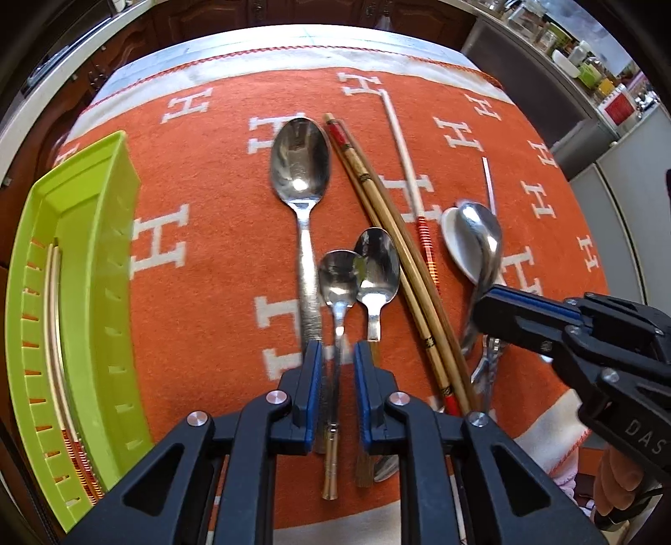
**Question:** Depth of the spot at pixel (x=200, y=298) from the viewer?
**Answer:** 13.3 cm, roughly.

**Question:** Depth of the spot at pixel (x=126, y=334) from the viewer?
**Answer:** 11.3 cm, roughly.

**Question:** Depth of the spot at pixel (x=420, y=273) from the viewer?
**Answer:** 14.7 cm, roughly.

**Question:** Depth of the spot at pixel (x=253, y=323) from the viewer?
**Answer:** 13.4 cm, roughly.

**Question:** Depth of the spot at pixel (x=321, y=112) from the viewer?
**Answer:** 18.4 cm, roughly.

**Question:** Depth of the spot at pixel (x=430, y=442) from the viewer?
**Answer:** 5.8 cm, roughly.

